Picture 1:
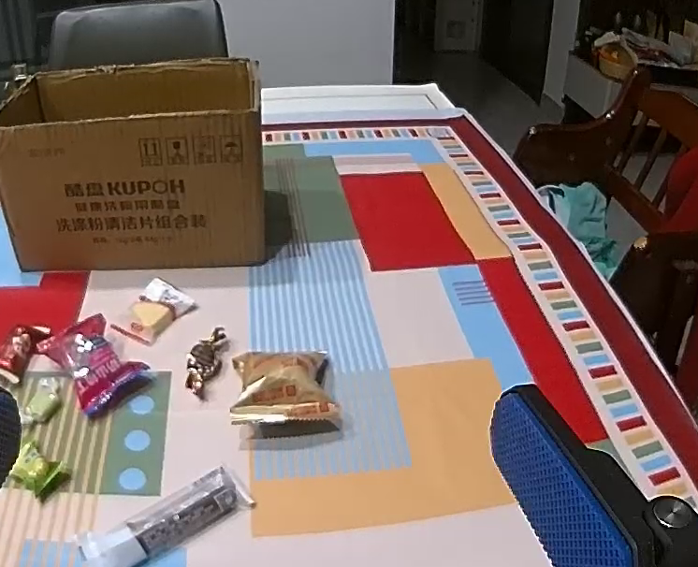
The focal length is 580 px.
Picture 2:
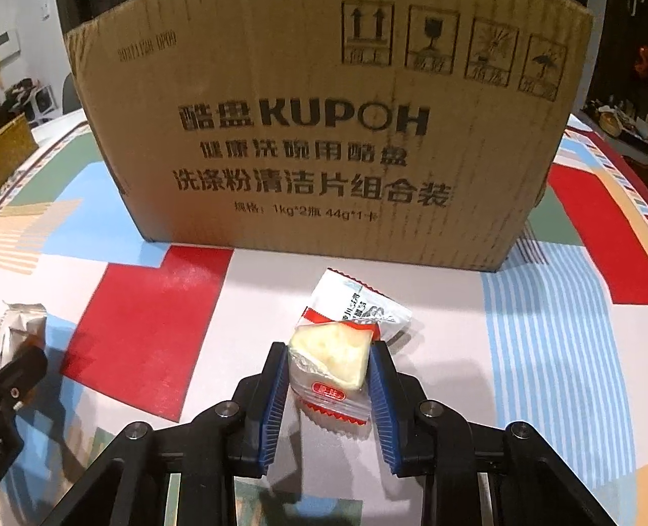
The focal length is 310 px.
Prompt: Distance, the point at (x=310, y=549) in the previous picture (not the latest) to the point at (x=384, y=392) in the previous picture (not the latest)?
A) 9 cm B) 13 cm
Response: B

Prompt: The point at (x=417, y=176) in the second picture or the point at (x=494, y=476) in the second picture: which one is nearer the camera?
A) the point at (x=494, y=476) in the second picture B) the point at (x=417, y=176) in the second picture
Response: A

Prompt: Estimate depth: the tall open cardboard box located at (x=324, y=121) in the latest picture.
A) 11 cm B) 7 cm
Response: A

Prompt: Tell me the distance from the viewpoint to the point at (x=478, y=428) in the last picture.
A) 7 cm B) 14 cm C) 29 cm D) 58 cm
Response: A

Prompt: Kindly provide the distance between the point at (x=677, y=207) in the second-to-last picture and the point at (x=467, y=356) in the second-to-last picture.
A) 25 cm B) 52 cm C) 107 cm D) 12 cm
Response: B

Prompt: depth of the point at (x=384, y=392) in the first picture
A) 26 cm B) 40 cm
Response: B

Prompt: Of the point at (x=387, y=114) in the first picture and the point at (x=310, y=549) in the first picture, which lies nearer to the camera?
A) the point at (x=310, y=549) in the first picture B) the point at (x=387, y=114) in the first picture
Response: A

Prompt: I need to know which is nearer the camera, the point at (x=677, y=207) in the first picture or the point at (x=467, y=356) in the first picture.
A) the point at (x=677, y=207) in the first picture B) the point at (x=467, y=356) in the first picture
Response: B

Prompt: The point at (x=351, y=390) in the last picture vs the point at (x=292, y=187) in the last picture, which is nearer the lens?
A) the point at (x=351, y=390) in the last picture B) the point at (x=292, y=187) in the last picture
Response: A

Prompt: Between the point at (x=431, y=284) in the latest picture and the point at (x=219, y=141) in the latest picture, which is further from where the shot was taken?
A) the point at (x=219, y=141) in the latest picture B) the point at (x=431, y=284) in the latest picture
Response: B

